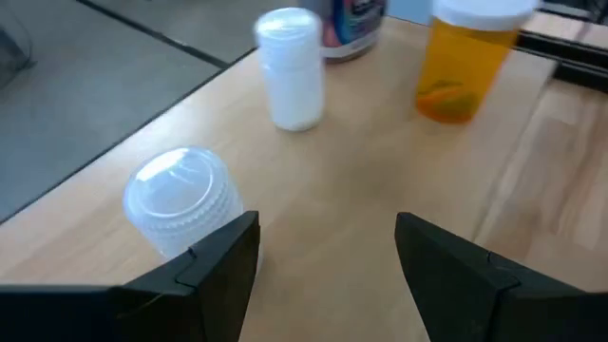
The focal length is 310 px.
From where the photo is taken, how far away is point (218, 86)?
0.222 meters

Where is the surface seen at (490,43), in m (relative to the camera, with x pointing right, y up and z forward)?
(0.089, 0.063, 0.147)

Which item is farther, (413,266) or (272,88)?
(272,88)

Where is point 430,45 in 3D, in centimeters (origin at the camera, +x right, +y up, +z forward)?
(6.8, 7.0, 16.6)

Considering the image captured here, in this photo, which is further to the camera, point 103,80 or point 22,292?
point 103,80

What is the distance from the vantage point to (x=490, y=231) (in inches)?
11.68

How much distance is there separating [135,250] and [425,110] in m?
0.178

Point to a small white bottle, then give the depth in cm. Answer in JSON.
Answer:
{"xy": [289, 81], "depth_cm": 16.6}

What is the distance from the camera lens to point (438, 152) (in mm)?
171

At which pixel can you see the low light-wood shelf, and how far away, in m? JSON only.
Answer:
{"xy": [381, 180], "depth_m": 0.162}

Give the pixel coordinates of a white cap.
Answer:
[484, 10]

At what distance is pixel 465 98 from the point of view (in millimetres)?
175

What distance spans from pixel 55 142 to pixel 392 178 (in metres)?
2.039

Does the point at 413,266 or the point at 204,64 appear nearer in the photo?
the point at 413,266

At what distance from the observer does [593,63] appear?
16.70 inches

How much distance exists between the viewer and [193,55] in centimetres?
206.5

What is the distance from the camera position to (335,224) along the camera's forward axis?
148 mm

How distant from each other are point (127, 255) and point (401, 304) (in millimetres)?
127

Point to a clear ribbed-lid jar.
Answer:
(180,205)

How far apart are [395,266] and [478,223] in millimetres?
46

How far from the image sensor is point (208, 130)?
195 millimetres
